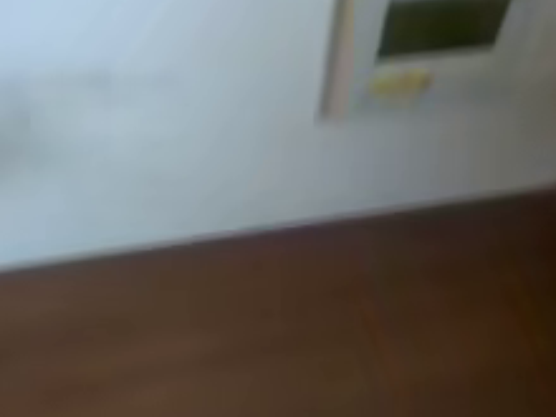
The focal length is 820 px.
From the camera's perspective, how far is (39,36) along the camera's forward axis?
1.471 ft

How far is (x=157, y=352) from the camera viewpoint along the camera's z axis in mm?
596

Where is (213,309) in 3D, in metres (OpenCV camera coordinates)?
(-0.046, 0.075, 0.619)

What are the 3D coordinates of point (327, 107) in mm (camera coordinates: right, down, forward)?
(34, -68, 549)

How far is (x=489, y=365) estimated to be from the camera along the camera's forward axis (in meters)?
0.607

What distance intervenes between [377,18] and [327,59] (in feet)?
0.155

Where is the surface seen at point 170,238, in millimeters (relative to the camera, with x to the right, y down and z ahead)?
(-81, 23, 644)

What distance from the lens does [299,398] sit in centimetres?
58.4

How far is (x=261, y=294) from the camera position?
629 mm

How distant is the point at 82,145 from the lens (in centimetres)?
52.9

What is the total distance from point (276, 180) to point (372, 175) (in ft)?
0.252

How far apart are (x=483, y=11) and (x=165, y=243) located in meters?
0.302

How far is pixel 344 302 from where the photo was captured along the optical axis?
2.069 ft

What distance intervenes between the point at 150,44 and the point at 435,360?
31.2 centimetres

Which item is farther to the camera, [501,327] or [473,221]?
[473,221]

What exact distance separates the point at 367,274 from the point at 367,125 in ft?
0.429

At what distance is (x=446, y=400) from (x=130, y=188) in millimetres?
271

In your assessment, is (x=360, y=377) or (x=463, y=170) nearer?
(x=360, y=377)

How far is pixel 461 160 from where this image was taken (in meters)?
0.641

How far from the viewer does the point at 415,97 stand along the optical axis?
548 millimetres
